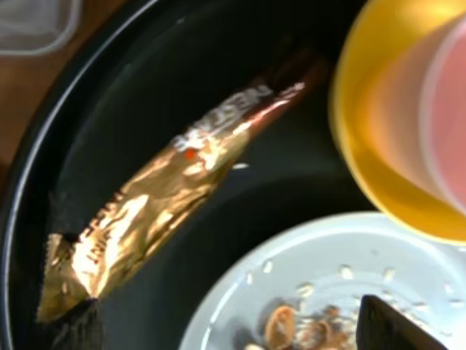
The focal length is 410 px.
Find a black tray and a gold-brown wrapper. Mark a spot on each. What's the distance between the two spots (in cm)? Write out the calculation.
Black tray: at (180, 50), depth: about 19.7 cm
Gold-brown wrapper: at (90, 265), depth: about 17.6 cm
Offset across the image: about 10.5 cm
Depth offset = 19.7 - 17.6 = 2.1 cm
Straight-line distance = sqrt(offset across the image^2 + depth offset^2) = sqrt(10.5^2 + 2.1^2) = 10.7 cm
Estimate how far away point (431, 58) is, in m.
0.119
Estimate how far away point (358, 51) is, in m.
0.162
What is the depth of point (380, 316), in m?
0.082
